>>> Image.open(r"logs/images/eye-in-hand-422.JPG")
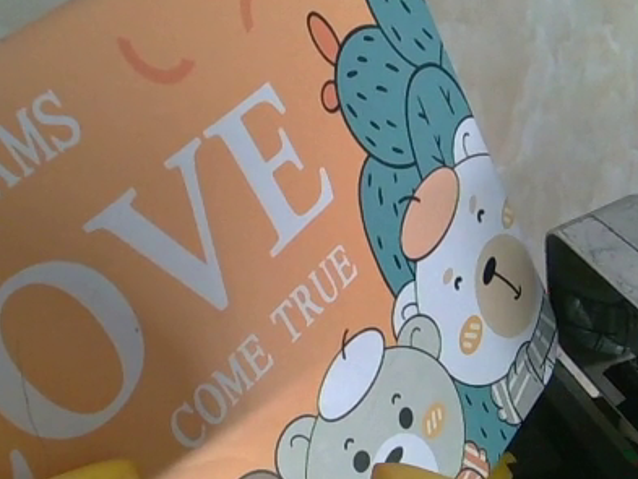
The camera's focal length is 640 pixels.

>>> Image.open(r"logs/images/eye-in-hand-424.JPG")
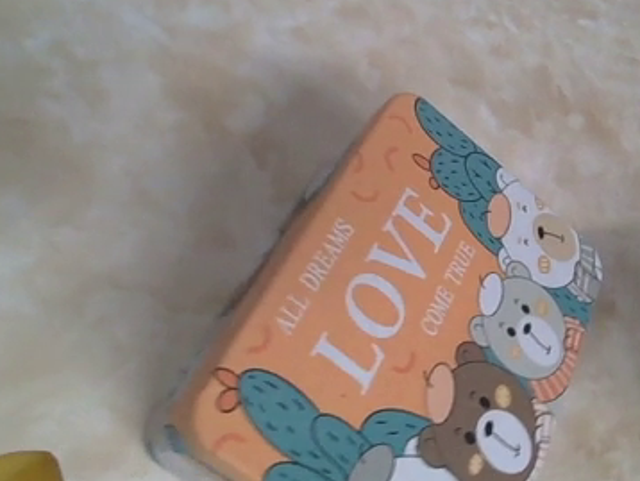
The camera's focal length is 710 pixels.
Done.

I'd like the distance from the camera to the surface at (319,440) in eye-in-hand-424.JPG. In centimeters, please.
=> 23.2 cm
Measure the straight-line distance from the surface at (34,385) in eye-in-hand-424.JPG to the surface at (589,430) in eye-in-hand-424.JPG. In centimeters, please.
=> 28.3 cm
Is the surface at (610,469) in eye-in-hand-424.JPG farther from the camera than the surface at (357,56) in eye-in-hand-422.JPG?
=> yes
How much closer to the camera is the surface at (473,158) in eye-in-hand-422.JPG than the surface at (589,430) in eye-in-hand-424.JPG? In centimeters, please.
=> 23.8 cm
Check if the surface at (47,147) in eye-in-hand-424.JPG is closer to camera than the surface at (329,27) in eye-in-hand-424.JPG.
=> yes
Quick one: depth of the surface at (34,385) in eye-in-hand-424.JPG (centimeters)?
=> 26.9 cm
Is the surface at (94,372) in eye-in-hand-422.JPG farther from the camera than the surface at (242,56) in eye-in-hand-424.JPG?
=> no
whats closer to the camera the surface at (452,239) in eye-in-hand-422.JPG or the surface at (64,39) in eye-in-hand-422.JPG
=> the surface at (64,39) in eye-in-hand-422.JPG
